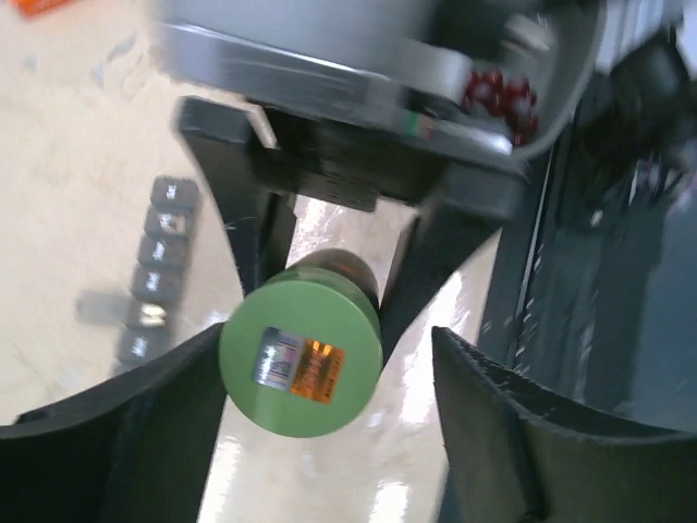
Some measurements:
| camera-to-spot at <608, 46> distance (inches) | 19.0 |
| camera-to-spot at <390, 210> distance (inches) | 16.9 |
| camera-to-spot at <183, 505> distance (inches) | 3.8 |
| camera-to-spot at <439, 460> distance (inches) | 14.8 |
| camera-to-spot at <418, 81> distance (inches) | 4.4 |
